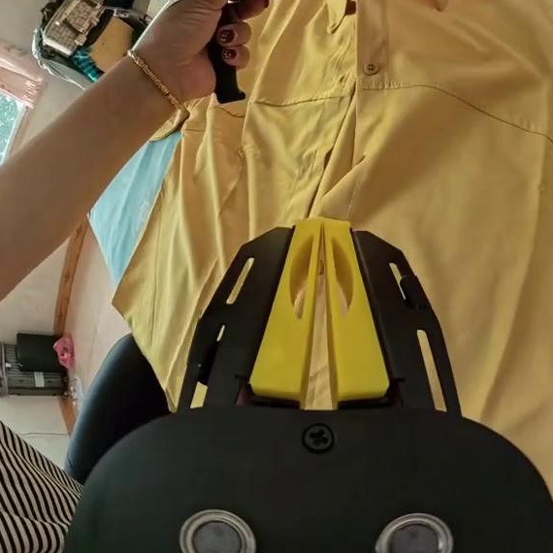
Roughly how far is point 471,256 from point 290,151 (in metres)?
0.188

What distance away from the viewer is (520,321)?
123 mm

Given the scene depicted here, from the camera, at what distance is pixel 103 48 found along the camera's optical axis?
3.762ft

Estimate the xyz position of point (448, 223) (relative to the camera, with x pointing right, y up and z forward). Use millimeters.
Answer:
(116, 32, 157)

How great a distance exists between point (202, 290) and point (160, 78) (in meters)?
0.208

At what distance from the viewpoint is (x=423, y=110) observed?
0.163 metres

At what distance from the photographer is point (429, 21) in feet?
0.481

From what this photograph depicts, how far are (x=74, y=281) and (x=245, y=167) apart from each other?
2.988 metres

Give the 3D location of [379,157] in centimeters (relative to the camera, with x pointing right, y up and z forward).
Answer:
(7.9, 9.0, 18.4)

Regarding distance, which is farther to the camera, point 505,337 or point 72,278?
point 72,278

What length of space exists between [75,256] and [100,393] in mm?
2740

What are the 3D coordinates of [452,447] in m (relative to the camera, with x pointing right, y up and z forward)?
(0.034, -0.038, 0.044)

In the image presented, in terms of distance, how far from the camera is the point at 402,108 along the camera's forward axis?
0.573 feet

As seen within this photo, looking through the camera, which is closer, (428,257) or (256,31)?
(428,257)

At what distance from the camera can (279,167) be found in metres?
0.254

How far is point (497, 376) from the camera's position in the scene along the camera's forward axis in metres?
0.127

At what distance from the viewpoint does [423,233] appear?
0.168 meters

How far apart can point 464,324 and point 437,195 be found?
0.297 feet

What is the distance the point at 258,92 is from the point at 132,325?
37.1 centimetres

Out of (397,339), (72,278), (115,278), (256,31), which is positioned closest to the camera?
(397,339)

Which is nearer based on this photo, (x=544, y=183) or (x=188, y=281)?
(x=544, y=183)

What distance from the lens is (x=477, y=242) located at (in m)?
0.143

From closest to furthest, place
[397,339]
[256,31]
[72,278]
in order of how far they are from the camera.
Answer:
[397,339] < [256,31] < [72,278]
